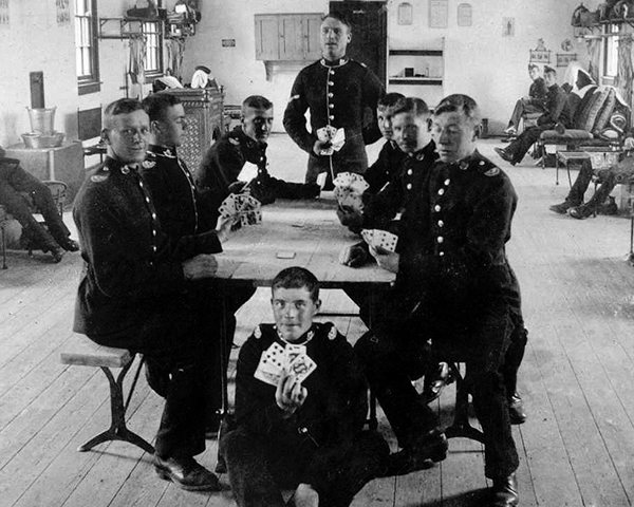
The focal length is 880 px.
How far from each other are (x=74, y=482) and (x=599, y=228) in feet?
19.6

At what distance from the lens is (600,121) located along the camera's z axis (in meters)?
11.2

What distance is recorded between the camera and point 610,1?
12656 mm

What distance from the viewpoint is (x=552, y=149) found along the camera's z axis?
44.2ft

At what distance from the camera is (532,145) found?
1284 centimetres

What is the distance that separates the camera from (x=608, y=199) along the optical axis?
879cm

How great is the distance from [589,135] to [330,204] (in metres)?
7.37

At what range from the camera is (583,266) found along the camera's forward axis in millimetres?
6629

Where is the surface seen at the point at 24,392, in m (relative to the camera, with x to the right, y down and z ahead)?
(-1.38, 0.66, 4.16)

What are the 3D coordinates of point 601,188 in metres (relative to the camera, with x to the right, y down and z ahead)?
(2.71, -0.62, 8.38)

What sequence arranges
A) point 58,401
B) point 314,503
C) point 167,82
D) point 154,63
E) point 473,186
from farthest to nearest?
point 154,63 → point 167,82 → point 58,401 → point 473,186 → point 314,503

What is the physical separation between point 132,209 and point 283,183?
65.0 inches

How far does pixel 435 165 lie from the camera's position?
3.52 meters

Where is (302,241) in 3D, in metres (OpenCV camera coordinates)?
(-0.06, -0.05, 3.85)

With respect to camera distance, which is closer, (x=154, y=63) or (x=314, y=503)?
(x=314, y=503)

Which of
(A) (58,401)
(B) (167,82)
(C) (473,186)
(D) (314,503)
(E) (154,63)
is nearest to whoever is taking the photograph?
(D) (314,503)

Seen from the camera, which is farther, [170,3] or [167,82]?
[170,3]

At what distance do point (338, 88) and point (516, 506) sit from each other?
10.1 ft

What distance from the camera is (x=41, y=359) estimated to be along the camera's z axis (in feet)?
15.1

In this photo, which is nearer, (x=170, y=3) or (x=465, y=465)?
(x=465, y=465)

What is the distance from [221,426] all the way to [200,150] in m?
7.68

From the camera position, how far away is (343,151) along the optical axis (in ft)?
17.8

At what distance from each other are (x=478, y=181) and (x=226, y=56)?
44.1 feet
